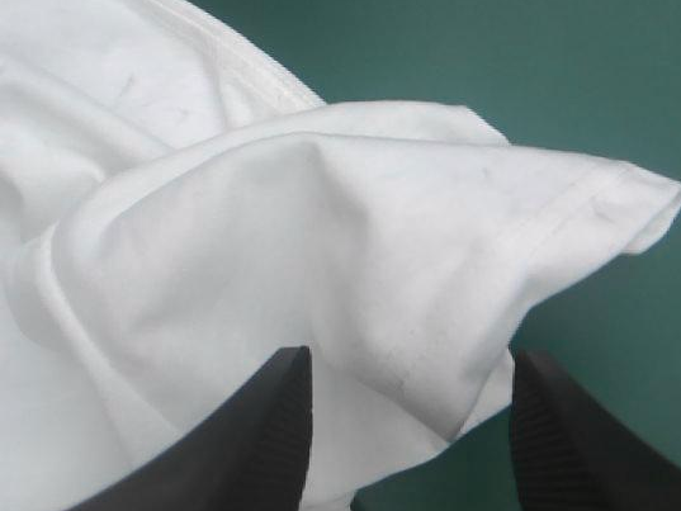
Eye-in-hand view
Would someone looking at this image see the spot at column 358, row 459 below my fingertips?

Yep

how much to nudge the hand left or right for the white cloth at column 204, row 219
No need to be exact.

5 cm left

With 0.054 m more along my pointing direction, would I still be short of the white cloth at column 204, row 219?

Nope

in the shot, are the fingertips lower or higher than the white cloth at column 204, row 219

Lower

